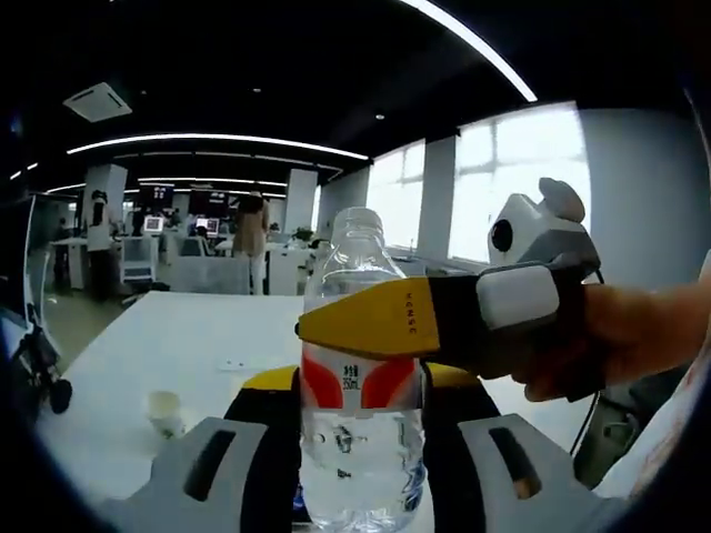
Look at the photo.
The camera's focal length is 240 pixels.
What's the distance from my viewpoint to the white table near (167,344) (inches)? 17.8 in
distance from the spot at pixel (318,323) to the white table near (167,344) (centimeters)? 67.7 cm
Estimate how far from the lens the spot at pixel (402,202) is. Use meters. 3.775 m
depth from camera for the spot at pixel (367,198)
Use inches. 188.7 in
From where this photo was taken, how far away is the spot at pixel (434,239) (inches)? 121.2 in
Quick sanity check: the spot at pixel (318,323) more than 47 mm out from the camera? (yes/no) yes
